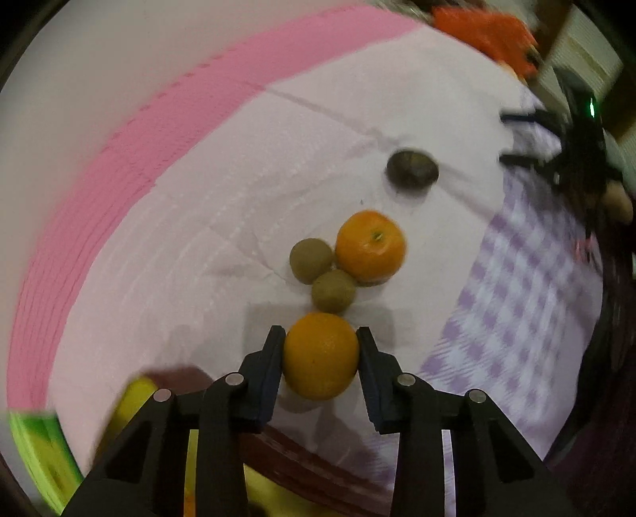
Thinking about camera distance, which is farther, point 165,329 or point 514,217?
point 514,217

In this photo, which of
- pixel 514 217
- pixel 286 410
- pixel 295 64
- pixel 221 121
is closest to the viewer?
pixel 286 410

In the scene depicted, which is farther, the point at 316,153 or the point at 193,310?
the point at 316,153

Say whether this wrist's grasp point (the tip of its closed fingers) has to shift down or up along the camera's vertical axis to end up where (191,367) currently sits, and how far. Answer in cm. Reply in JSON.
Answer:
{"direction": "down", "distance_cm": 2.6}

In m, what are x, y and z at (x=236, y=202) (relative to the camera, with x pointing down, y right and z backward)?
(-0.046, -0.057, -0.158)

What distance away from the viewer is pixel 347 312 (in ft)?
0.454

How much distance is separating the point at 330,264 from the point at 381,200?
2.52 inches

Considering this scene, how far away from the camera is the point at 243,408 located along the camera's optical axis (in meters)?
0.064

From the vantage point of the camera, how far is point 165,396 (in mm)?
60

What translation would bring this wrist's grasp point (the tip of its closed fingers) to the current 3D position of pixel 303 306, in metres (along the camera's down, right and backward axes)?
(-0.013, -0.009, -0.009)

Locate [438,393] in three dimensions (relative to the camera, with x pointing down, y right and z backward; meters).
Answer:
(0.042, 0.041, -0.068)

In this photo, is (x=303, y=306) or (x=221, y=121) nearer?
(x=303, y=306)

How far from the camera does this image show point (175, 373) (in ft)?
0.411

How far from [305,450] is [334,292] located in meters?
0.095

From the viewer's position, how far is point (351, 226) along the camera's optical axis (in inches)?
4.84

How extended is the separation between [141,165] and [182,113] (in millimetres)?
72

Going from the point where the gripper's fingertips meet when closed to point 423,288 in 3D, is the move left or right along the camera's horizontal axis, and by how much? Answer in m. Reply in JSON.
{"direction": "right", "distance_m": 0.065}

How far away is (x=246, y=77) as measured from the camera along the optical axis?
0.204 meters

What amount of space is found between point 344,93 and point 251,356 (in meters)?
0.234

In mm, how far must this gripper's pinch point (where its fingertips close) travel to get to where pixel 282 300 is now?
28

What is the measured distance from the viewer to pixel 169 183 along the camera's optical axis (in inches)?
6.43

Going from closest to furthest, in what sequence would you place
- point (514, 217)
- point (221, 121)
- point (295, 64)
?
point (514, 217), point (221, 121), point (295, 64)

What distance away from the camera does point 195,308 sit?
0.138 m

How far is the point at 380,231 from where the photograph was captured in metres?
0.120

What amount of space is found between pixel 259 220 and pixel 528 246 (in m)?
0.218

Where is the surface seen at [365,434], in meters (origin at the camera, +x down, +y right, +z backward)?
(0.097, 0.027, -0.117)

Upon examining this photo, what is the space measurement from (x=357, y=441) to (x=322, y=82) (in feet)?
0.996
